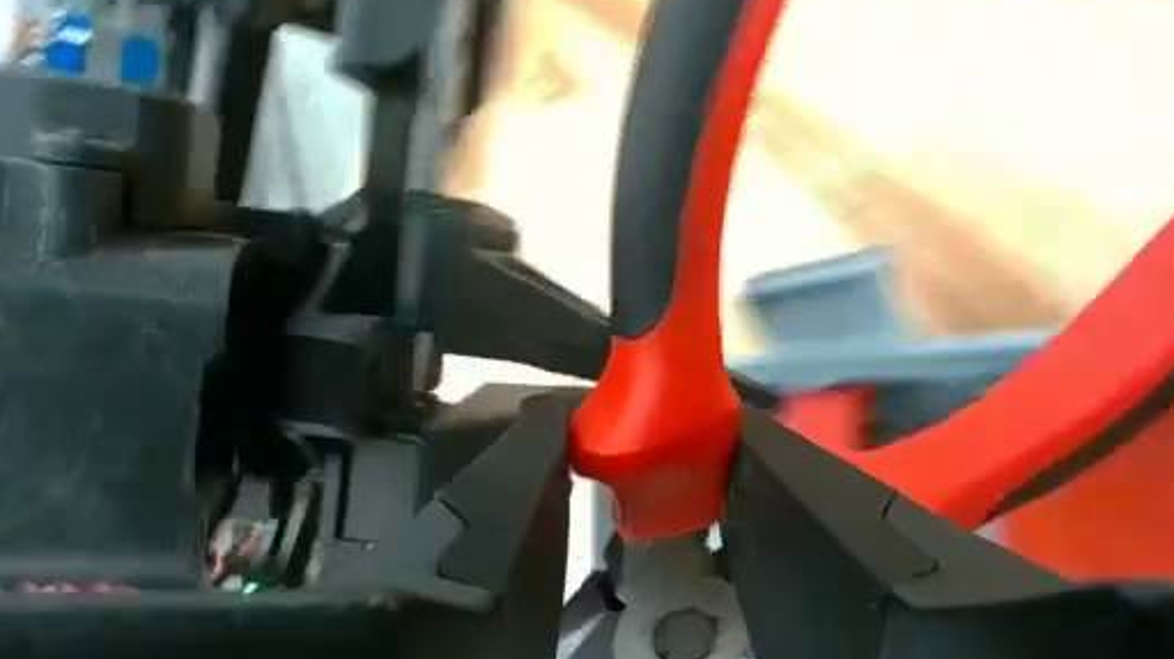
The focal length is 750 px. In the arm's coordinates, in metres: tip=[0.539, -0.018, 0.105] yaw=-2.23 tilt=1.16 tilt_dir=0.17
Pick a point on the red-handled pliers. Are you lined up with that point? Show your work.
Red-handled pliers: at (655, 421)
Where the gripper would land if lowered straight down: (1035, 470)
Error right in the image ≈ 0.015 m, ignoring height (the point only appears left of the landing spot because of the viewpoint)
Error up in the image ≈ -0.001 m
Image right, in the arm's axes = (cos(yaw), sin(yaw)) = (cos(-2.23), sin(-2.23)) = (-0.612, -0.790)
Image up, in the arm's axes = (-sin(yaw), cos(yaw)) = (0.790, -0.612)
Move = error right × image right + error up × image up = 0.015 × (-0.612, -0.790) + (-0.001) × (0.790, -0.612) = (-0.010, -0.011) m
Goal = tip + move = (0.539, -0.018) + (-0.010, -0.011) = (0.529, -0.029) m
Length of the move = √((-0.010)² + (-0.011)²) = 0.015 m
Lined up (within 0.02 m)? 0.015 < 0.02, so yes
